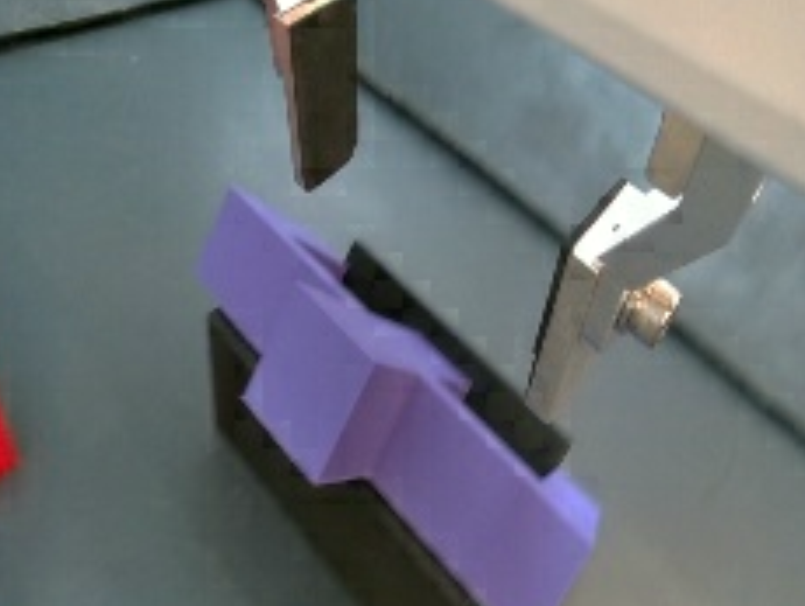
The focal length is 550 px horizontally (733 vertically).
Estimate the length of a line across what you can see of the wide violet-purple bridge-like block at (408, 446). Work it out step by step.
Actual size: about 15.2 cm
Edge pixels: (203, 258), (564, 590)
Size in the image = sqrt((564 - 203)^2 + (590 - 258)^2) = 490 px
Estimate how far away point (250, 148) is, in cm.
35.1
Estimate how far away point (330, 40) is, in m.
0.126
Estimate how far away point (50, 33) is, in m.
0.381
